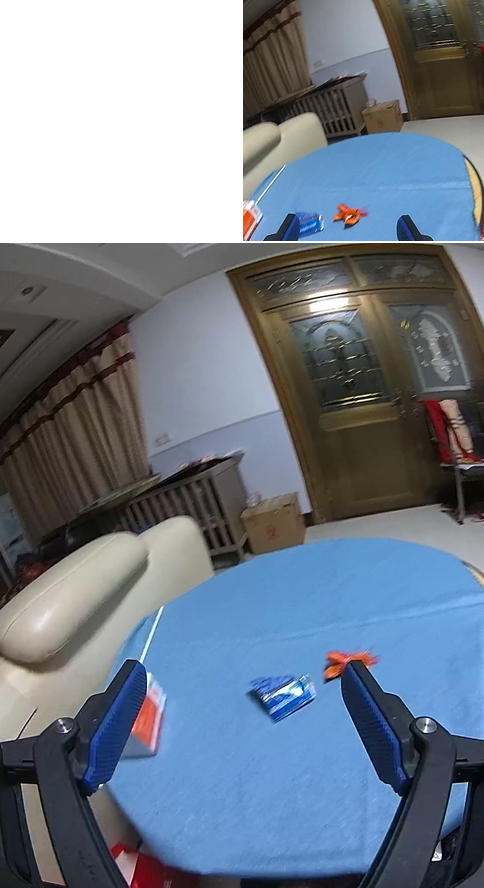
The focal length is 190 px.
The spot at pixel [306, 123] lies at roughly one hundred fifteen centimetres from the camera.
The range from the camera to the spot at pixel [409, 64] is two hundred fifty-nine centimetres.
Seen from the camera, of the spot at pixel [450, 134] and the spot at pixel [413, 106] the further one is the spot at pixel [413, 106].
